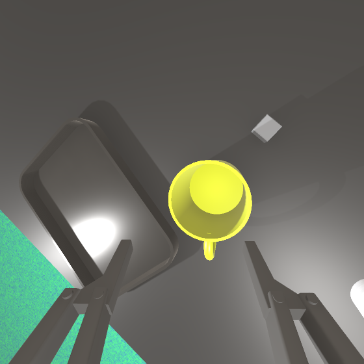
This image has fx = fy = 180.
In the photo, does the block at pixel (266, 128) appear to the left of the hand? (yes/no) no
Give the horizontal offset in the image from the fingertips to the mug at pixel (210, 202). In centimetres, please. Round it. For the mug at pixel (210, 202): 3 centimetres right.
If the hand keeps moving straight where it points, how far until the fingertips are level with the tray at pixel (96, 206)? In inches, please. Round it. I'd say 6 inches.
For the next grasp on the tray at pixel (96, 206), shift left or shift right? Left, judging by the image.
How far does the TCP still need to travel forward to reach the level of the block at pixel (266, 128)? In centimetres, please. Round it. Estimated 13 centimetres.
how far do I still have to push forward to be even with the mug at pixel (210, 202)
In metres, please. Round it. 0.13 metres in the pointing direction.
